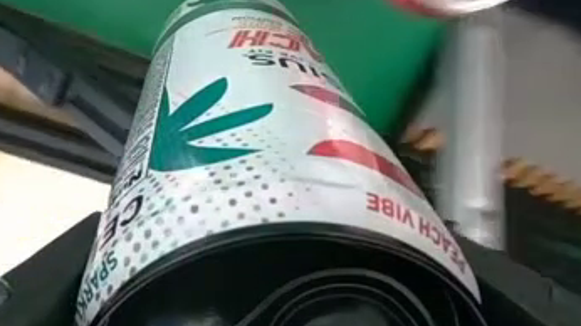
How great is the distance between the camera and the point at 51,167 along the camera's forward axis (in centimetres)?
29.9

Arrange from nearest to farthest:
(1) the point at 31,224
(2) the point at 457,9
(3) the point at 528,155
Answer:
(2) the point at 457,9 < (1) the point at 31,224 < (3) the point at 528,155

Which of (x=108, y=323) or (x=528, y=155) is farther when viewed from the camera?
(x=528, y=155)

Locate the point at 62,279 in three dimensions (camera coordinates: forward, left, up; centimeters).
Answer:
(7.2, 3.2, -1.6)

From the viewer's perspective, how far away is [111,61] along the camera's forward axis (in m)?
0.29

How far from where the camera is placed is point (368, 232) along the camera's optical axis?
0.07 meters

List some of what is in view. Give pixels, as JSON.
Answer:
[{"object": "green leaf", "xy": [180, 145]}]

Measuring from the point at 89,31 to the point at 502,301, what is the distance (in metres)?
0.27

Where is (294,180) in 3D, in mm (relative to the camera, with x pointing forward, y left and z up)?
(74, 0, -2)

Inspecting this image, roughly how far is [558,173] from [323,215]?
38.1cm

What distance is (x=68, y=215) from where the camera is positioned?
336 millimetres

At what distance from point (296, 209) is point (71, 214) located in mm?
303

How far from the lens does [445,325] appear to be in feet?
0.26

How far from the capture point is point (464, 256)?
0.09 m

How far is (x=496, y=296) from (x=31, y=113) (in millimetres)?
277

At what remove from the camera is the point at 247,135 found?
0.279 feet

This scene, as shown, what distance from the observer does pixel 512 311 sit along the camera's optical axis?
3.00 inches

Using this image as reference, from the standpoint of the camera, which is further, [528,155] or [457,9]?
[528,155]
